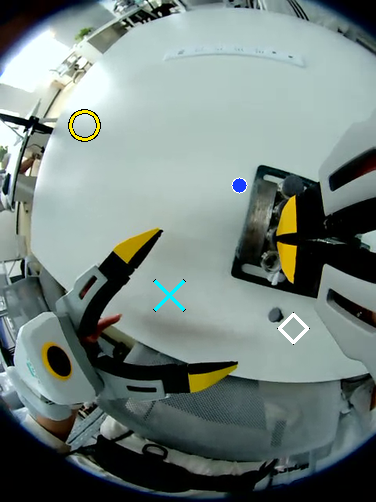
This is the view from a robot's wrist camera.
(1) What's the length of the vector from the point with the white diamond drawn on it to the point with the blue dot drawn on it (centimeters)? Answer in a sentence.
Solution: The Euclidean distance from the point with the white diamond drawn on it to the point with the blue dot drawn on it measures 20.4 cm.
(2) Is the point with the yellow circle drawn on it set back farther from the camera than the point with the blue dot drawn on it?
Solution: Yes.
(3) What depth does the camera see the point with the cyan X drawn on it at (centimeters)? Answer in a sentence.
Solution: Along the camera's viewing axis, the point with the cyan X drawn on it is 22.6 cm out.
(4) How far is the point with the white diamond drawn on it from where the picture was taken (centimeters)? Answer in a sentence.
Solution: The distance between the lens and the point with the white diamond drawn on it is 18.3 cm.
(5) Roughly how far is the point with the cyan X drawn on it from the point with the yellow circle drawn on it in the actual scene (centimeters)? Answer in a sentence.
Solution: The estimated distance from the point with the yellow circle drawn on it to the point with the cyan X drawn on it is 43.6 cm.
